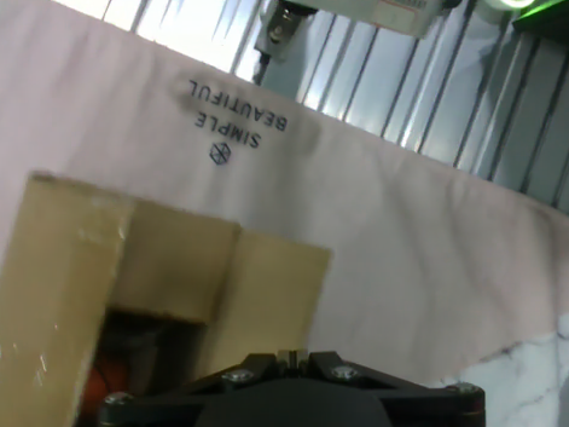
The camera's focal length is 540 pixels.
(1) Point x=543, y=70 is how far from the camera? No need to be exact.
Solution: 53 cm.
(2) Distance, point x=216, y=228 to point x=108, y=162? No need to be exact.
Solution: Estimated: 16 cm.
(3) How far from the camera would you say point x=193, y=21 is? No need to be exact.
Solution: The camera is 43 cm from point x=193, y=21.
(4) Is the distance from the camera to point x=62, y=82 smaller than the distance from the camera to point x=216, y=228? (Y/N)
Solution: N
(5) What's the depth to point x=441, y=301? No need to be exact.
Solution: That's 50 cm.
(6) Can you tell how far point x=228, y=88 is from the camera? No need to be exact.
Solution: Close to 44 cm.
